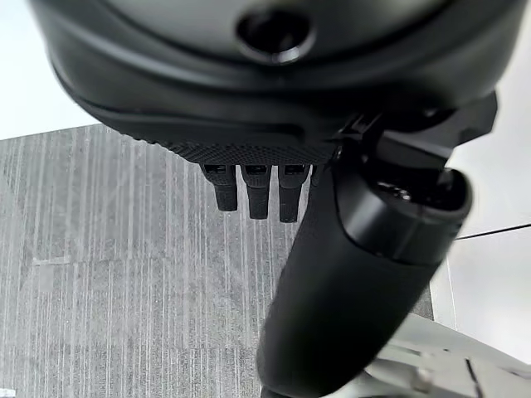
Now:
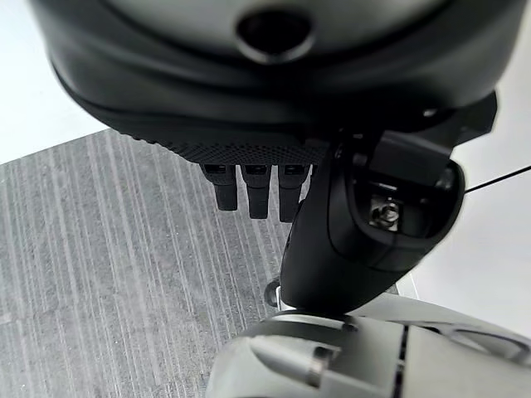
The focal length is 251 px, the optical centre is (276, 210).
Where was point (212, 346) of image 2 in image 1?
[240, 325]
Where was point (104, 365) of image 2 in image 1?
[142, 319]
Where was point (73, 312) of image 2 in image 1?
[124, 266]
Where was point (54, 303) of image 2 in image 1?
[110, 254]
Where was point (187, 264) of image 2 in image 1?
[232, 245]
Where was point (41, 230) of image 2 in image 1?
[113, 188]
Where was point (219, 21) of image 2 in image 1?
on the gripper
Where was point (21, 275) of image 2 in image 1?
[86, 224]
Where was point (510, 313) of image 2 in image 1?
out of view
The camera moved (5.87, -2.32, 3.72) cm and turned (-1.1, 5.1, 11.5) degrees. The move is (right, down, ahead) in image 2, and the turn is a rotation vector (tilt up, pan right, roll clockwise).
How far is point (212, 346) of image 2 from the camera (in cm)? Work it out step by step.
Match in image 1: (240, 325)
Lens distortion: small
Corrected for the turn = (240, 325) rotated by (1.1, -5.1, -11.5) degrees = (241, 328)
Parallax in x = 241 - 212 = 29 px
Pixels from centre = 241 - 276 = -35 px
Depth = (focal length * move right - pixels from centre * move ahead) / parallax = (251 * 5.87 - (-35) * 3.72) / 29 = (1473.37 - (-130.2)) / 29 = 1603.57 / 29 = 55.3 cm
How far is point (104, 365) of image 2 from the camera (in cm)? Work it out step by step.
Match in image 1: (142, 319)
Lens distortion: small
Corrected for the turn = (142, 319) rotated by (1.1, -5.1, -11.5) degrees = (139, 346)
Parallax in x = 139 - 104 = 35 px
Pixels from centre = 139 - 276 = -137 px
Depth = (focal length * move right - pixels from centre * move ahead) / parallax = (251 * 5.87 - (-137) * 3.72) / 35 = (1473.37 - (-509.64)) / 35 = 1983.01 / 35 = 56.7 cm
